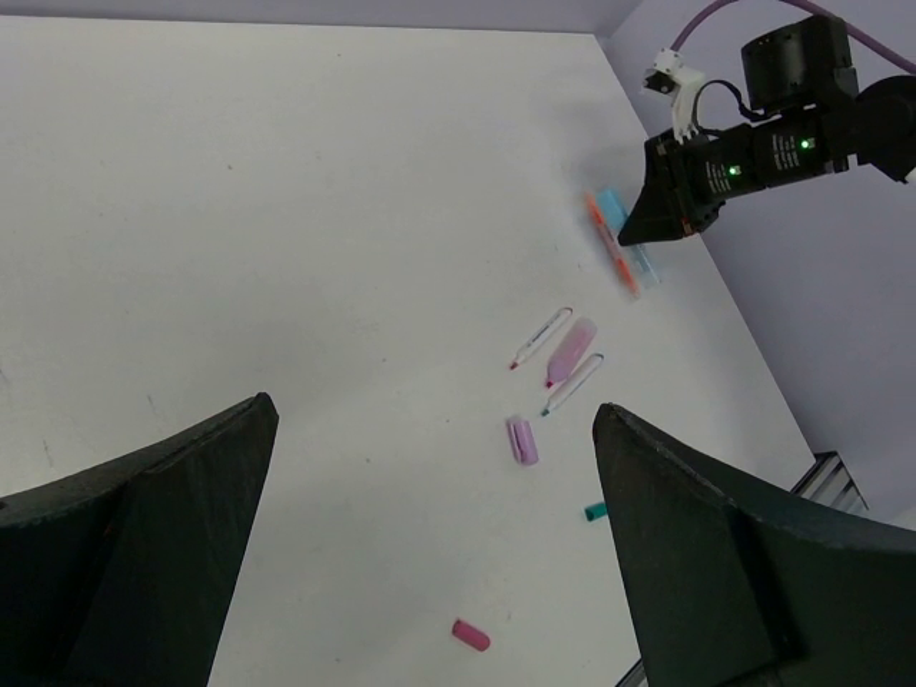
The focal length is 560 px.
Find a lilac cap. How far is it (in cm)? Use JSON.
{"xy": [523, 440], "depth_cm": 51.7}
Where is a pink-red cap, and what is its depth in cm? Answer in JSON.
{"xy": [471, 636], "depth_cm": 44.4}
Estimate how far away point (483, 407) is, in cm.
52.2
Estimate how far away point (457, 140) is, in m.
0.615
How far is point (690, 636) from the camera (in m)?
0.090
